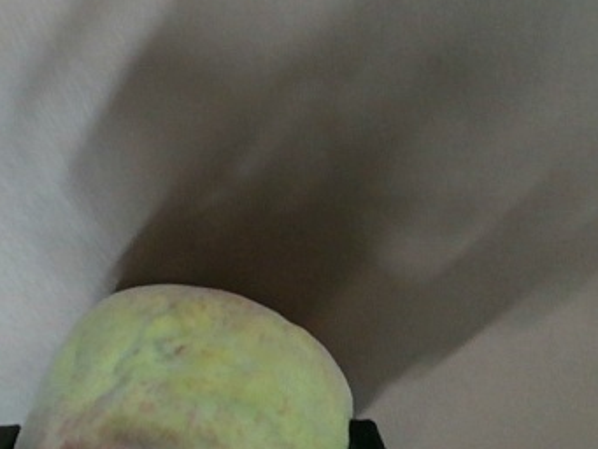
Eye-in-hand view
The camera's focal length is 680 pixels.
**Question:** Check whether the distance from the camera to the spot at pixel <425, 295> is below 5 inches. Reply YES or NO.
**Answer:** NO

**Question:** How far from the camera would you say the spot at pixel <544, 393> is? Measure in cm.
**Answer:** The camera is 17.6 centimeters from the spot at pixel <544, 393>.

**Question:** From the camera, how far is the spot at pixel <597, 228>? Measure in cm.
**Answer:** It's 15.3 centimeters away.

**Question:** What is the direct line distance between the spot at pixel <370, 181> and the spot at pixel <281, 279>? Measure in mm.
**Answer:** That's roughly 33 millimeters.

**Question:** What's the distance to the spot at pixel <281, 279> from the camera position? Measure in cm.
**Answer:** Depth: 16.4 centimeters.

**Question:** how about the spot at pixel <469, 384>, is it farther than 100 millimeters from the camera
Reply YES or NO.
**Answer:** YES

